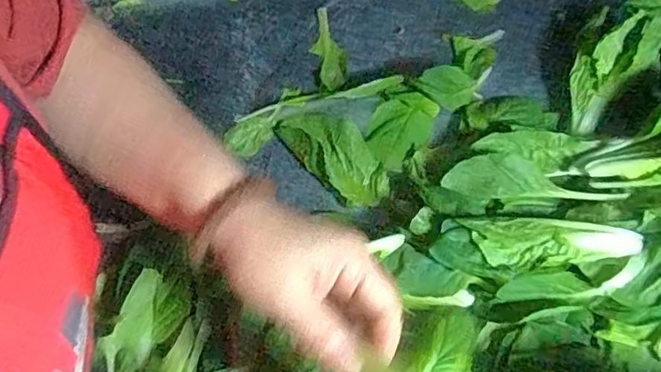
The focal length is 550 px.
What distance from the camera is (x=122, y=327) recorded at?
0.45 meters

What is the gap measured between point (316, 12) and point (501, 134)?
0.868 ft

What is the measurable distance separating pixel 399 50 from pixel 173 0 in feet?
0.90

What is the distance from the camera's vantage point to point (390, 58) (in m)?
0.60

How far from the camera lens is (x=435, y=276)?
0.46m

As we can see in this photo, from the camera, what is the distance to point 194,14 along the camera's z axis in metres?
0.64

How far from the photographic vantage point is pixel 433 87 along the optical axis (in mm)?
550

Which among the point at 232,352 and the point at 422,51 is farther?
the point at 422,51

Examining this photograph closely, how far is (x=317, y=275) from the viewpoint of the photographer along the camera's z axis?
315mm

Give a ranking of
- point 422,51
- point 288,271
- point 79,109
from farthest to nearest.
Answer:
point 422,51 → point 79,109 → point 288,271

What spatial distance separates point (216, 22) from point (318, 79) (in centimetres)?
14.8

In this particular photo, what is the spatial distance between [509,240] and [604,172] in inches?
4.21

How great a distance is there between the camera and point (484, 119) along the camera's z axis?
55.6 cm

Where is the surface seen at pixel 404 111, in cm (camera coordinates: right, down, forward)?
(7.7, -8.0, 57.7)

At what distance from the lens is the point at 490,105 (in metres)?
0.57

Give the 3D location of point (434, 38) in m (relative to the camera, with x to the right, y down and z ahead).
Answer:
(0.119, -0.169, 0.628)

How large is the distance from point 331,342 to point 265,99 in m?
0.34

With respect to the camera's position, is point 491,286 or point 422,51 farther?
point 422,51

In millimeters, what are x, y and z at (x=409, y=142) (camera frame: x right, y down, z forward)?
(81, -46, 565)

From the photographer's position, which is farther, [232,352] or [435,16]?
[435,16]

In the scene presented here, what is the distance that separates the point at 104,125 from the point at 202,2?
0.34 meters

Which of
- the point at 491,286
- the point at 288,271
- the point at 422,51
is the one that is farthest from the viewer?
the point at 422,51

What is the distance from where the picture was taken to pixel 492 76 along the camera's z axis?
24.20 inches
